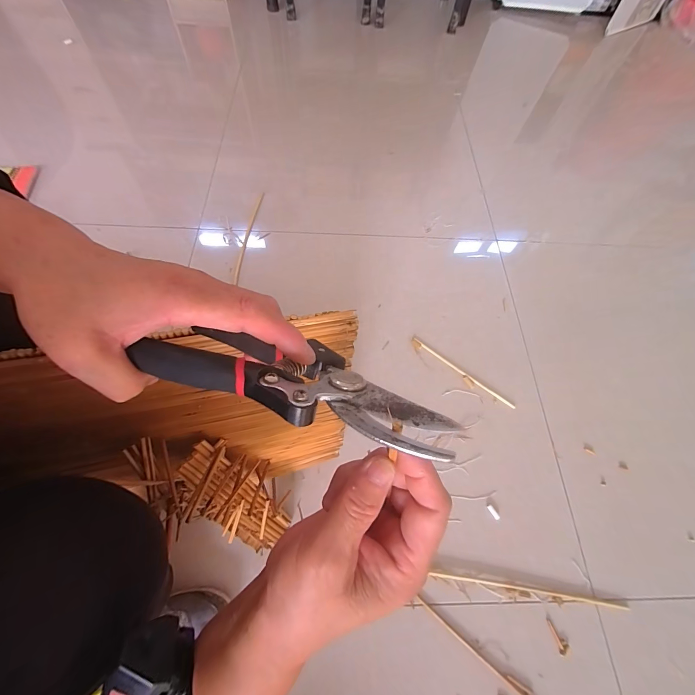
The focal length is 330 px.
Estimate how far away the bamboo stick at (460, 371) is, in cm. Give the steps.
Endpoints: (411, 339), (514, 409)
True span ≈ 27.5 cm
Apparent span = √((514 - 411)² + (409 - 339)²) = 125 px
Distance from the camera = focal length · true span / apparent span = 330 · 27.5 / 125 = 72.6 cm
